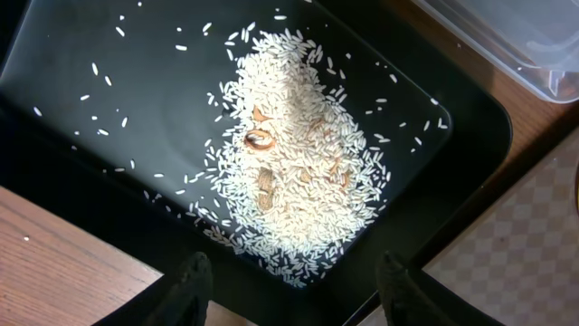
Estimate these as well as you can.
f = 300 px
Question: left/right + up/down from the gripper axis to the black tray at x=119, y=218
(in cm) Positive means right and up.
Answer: [-10.6, -3.8]

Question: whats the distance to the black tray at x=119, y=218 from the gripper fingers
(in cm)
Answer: 13.6

